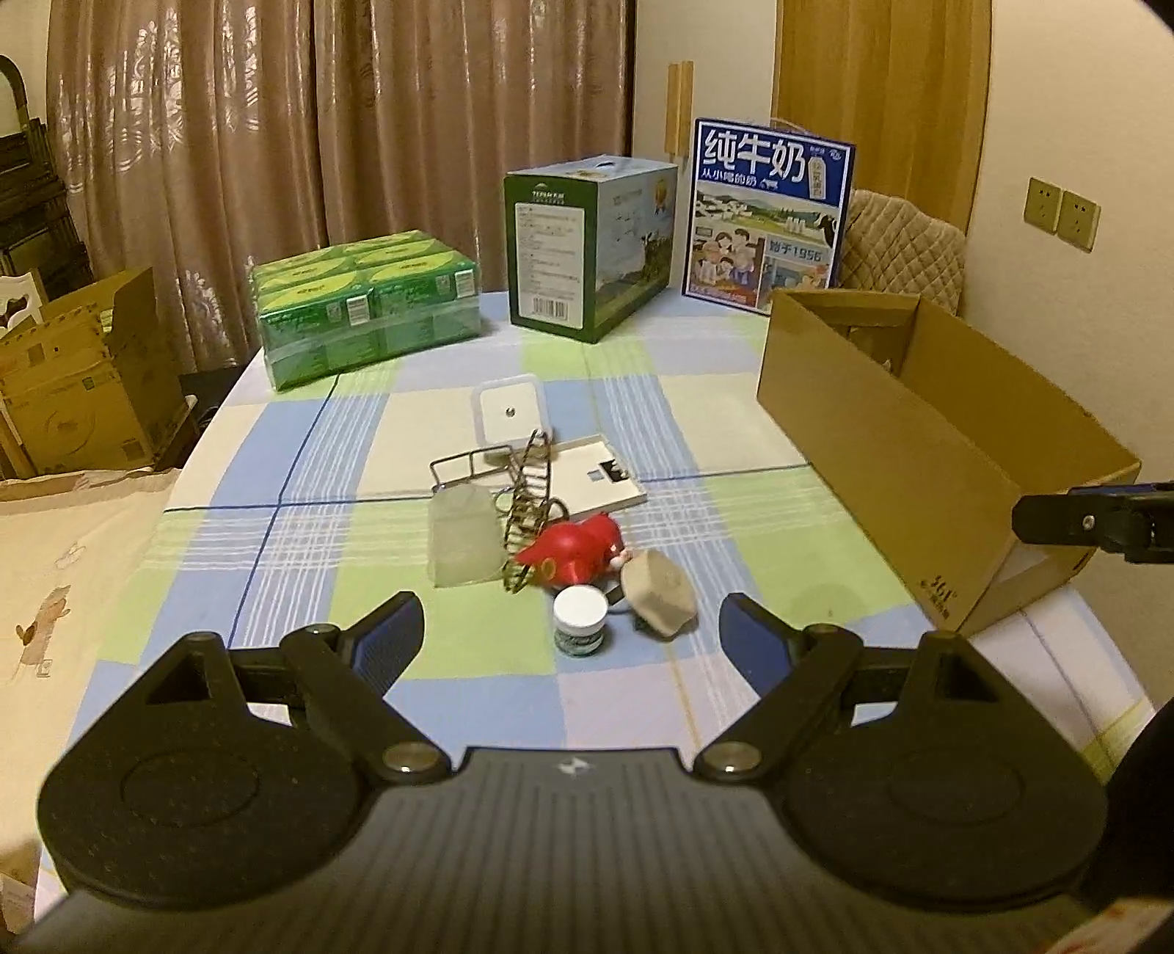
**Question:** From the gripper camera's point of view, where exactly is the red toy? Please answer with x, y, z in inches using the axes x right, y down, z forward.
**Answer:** (-0.1, 2.1, 13.2)

